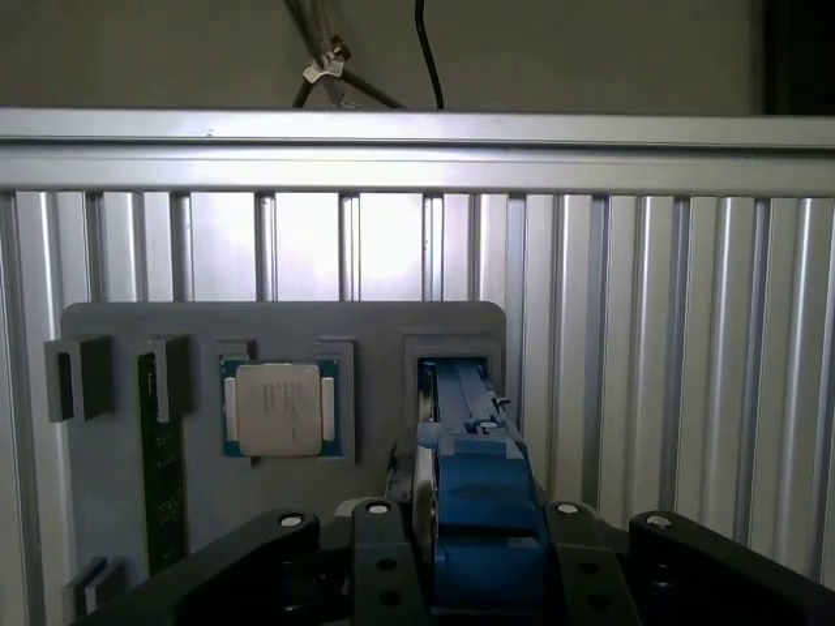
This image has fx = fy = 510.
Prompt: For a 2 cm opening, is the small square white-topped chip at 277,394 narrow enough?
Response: No

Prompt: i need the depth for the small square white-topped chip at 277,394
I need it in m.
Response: 0.223

